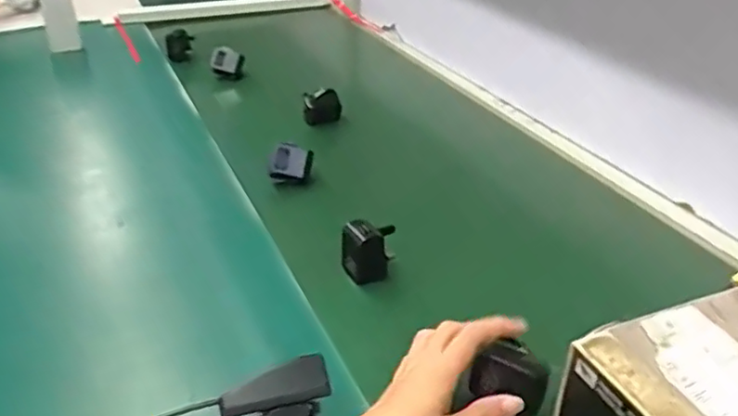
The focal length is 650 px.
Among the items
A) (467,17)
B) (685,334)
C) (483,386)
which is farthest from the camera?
(467,17)

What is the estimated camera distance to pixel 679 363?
220 millimetres

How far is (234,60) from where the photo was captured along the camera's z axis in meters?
1.054

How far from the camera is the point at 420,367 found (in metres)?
0.437

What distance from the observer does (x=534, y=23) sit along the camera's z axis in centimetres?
145.4

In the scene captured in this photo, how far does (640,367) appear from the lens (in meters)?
0.218

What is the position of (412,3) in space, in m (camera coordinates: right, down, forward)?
(0.085, -0.401, 1.276)

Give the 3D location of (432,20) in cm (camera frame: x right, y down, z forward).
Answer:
(12.8, -38.1, 132.7)

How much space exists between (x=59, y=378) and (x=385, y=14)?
46.84 inches

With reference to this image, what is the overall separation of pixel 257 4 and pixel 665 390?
132.2 centimetres

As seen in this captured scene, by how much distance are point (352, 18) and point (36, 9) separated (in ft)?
2.091

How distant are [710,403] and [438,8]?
1.193 m

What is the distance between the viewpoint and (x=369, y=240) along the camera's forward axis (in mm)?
583

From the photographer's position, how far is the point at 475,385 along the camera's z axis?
0.447 m

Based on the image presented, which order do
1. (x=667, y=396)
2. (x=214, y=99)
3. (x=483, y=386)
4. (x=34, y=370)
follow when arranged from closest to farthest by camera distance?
(x=667, y=396)
(x=483, y=386)
(x=214, y=99)
(x=34, y=370)

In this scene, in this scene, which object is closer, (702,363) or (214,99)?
(702,363)

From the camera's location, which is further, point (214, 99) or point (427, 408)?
point (214, 99)

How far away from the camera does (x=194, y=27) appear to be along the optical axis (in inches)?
55.49

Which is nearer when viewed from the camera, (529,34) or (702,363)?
(702,363)

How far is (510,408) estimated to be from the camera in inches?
16.93

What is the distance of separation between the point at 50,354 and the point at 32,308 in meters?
0.126

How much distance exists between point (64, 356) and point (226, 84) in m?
0.961

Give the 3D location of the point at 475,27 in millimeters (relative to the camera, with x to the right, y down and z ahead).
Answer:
(223, -378, 1367)
